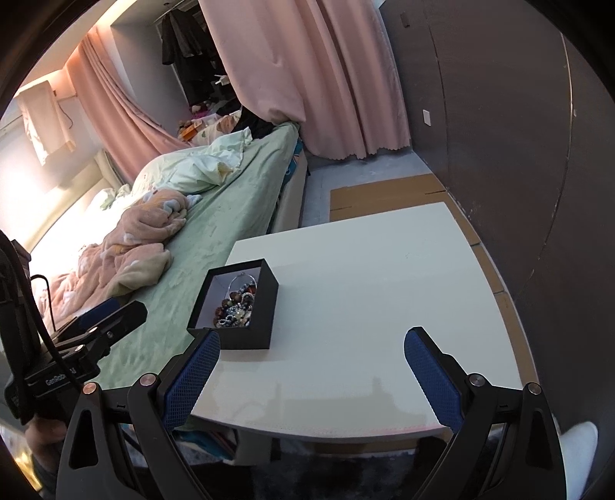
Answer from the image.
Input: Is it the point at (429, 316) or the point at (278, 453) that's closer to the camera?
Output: the point at (429, 316)
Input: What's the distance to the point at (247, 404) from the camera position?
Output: 0.242 m
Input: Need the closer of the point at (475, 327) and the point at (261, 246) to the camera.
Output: the point at (475, 327)
